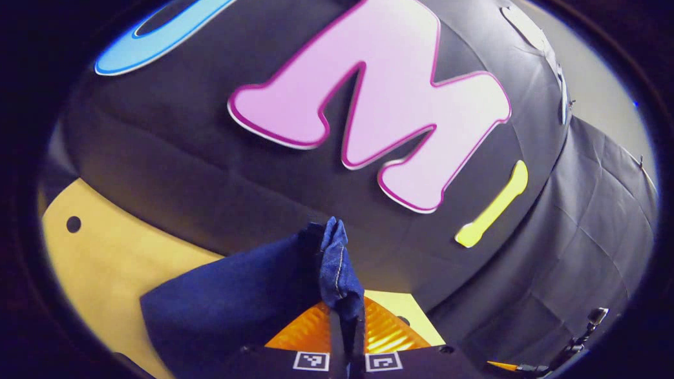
**From where the camera sits, does the point at (x=285, y=57) lie nearer than the point at (x=275, y=149)?**
yes

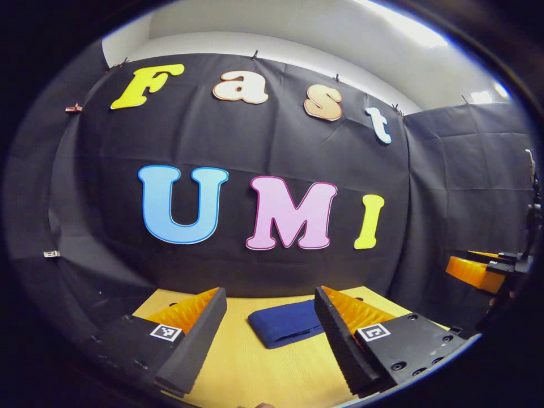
**From where the camera sits, does the point at (x=150, y=157) lie nearer than the point at (x=271, y=124)?**
yes

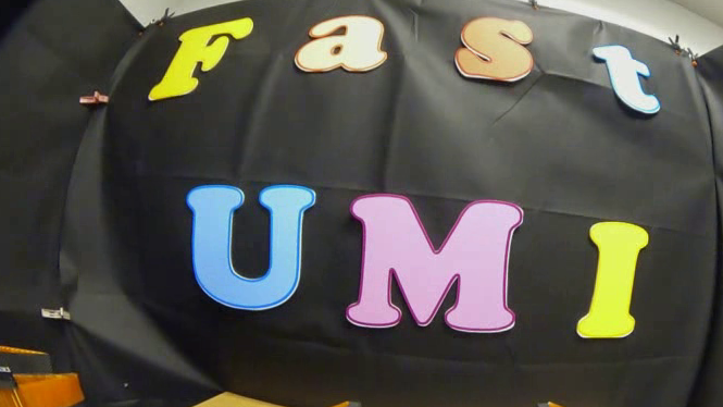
**From where the camera sits, does the point at (x=547, y=320) lie nearer than the point at (x=175, y=401)?**
yes

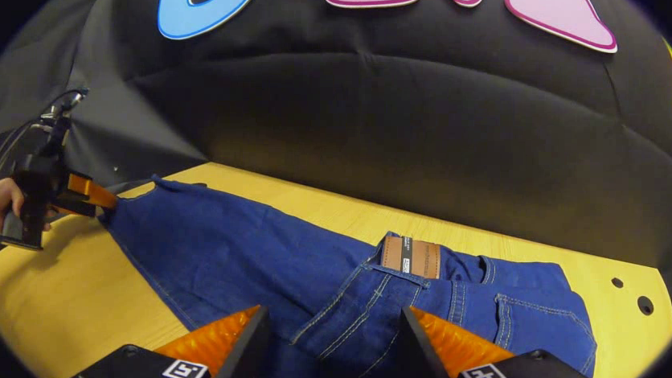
**From where the camera sits, does the point at (x=304, y=35) lie nearer than the point at (x=400, y=214)?**
yes

